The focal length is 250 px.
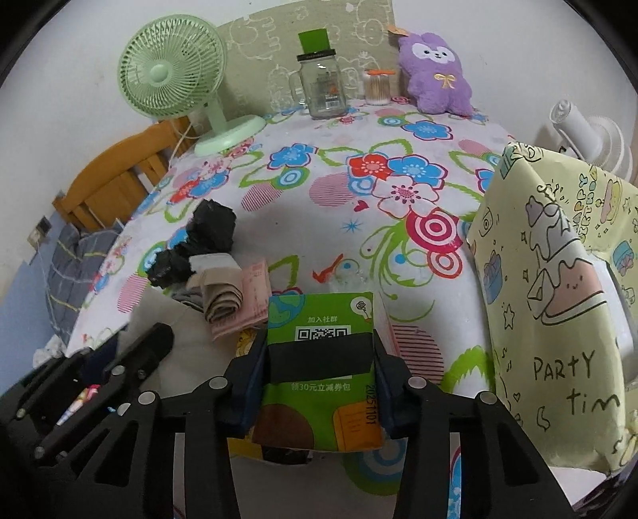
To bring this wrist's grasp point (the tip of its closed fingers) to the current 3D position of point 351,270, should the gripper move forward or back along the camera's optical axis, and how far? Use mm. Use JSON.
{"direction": "forward", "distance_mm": 56}

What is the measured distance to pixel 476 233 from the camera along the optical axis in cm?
14.4

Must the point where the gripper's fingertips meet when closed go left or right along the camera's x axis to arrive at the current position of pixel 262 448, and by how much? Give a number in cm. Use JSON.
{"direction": "left", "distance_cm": 2.7}

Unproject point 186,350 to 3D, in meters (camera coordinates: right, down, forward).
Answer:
(-0.081, 0.048, 0.133)

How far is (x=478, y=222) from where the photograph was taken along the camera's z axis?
5.45 inches

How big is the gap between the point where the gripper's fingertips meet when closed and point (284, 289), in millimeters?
69

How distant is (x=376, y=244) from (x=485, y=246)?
88 mm

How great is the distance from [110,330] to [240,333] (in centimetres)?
20.9

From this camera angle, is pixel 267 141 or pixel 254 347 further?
pixel 267 141

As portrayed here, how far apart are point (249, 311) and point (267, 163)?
263 millimetres

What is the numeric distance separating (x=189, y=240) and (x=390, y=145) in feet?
0.905

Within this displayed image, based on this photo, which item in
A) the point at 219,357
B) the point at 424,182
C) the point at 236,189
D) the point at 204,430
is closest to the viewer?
the point at 204,430

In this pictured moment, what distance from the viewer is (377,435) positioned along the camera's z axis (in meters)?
0.073

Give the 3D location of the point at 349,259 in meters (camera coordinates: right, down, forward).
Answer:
(0.025, -0.011, 0.191)

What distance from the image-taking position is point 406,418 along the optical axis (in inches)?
2.50

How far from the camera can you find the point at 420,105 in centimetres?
35.4

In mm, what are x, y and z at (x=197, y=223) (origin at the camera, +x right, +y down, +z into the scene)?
(-109, -46, 203)

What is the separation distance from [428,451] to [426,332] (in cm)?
10.6

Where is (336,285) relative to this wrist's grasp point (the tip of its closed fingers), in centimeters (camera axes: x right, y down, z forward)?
(1.3, -2.8, 5.0)

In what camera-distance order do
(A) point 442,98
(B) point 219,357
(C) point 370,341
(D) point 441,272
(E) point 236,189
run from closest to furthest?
(C) point 370,341
(B) point 219,357
(D) point 441,272
(E) point 236,189
(A) point 442,98

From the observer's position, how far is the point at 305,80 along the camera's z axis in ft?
1.120

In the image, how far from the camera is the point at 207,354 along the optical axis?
0.439 feet

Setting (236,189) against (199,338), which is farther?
(236,189)

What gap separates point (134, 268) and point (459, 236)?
366mm

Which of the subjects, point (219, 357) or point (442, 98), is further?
point (442, 98)

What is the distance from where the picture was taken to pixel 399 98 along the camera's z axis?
1.430 feet

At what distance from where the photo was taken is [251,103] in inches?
19.18
